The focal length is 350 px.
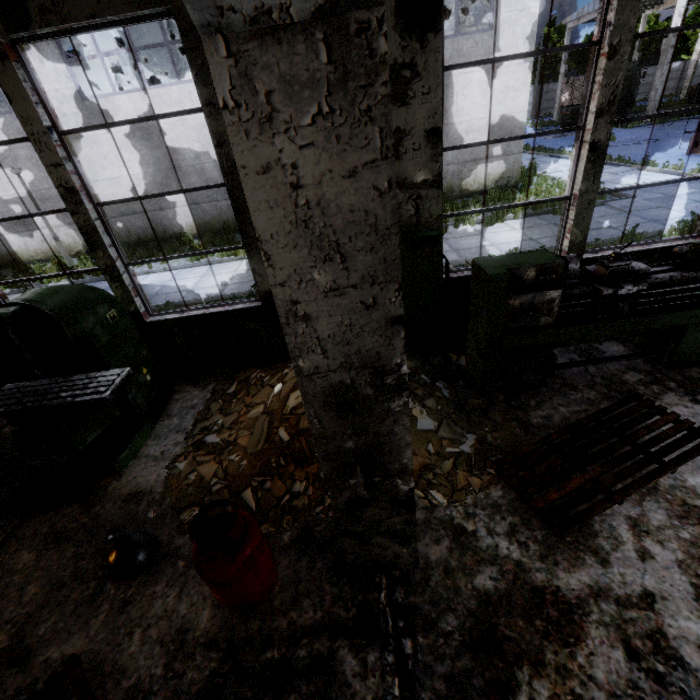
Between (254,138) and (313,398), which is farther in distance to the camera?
(313,398)

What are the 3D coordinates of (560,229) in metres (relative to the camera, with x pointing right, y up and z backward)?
(2.94, 1.69, -4.89)

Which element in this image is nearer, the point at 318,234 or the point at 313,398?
the point at 318,234

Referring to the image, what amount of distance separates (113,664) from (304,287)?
315 cm

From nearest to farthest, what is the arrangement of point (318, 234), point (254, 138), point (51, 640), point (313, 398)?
point (254, 138) → point (318, 234) → point (313, 398) → point (51, 640)

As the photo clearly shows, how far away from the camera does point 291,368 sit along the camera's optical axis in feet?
15.6

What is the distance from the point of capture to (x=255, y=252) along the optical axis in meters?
4.64

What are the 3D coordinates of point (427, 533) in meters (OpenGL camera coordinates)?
(0.66, -1.58, -3.01)

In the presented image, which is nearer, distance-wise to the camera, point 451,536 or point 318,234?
point 318,234

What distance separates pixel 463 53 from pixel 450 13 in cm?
981

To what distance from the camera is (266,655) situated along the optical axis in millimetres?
2457

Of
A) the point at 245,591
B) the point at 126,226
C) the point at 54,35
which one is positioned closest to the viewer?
the point at 245,591

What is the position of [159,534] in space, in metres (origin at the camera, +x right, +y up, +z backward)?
(-1.83, -1.77, -3.35)

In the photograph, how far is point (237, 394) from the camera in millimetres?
4980

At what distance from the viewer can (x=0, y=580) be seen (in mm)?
3188

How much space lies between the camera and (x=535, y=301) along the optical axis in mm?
3717

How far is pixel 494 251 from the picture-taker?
862cm

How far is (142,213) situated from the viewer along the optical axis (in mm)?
13625

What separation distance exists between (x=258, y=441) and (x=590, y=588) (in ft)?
10.4

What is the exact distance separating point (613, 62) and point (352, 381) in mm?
4679

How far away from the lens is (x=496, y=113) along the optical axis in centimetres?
1233

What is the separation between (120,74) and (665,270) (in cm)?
3295

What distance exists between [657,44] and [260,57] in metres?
74.1
